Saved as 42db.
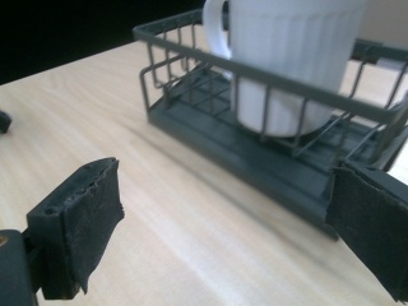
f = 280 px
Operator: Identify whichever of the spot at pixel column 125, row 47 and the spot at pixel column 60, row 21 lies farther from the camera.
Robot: The spot at pixel column 60, row 21 is further.
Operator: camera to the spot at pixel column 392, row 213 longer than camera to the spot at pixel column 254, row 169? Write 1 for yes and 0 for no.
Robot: 0
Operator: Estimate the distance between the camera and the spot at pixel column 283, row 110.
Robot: Estimated at 0.194 m.
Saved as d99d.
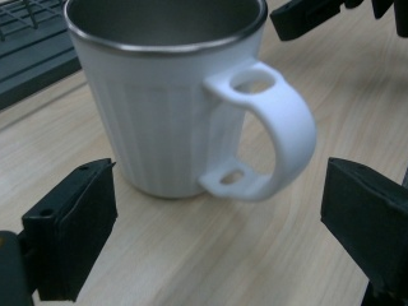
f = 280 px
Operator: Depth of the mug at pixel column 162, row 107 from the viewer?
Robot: Approximately 0.120 m.
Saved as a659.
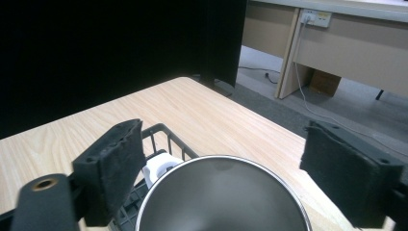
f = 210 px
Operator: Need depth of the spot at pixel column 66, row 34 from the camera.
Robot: Around 0.799 m.
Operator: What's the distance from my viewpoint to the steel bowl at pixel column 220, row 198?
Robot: Approximately 0.145 m.
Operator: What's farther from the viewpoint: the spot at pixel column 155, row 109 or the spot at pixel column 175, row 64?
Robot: The spot at pixel column 175, row 64 is further.
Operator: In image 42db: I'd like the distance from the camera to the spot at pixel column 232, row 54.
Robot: Looks like 0.198 m.
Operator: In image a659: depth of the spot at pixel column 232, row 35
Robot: The spot at pixel column 232, row 35 sits about 1.415 m away.
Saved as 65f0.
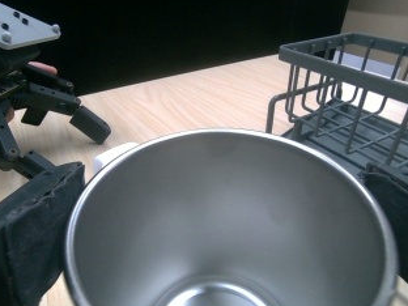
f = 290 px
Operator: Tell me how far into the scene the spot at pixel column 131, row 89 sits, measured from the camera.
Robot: Close to 0.426 m.
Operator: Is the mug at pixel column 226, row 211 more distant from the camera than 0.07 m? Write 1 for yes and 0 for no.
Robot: 1
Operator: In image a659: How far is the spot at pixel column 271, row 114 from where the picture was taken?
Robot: About 1.579 m.
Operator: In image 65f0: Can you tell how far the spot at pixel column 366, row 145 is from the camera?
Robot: Its depth is about 0.234 m.
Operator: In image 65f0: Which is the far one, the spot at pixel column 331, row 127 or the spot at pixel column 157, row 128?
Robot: The spot at pixel column 157, row 128 is deeper.
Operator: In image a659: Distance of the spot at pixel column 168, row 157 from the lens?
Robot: Around 0.153 m.
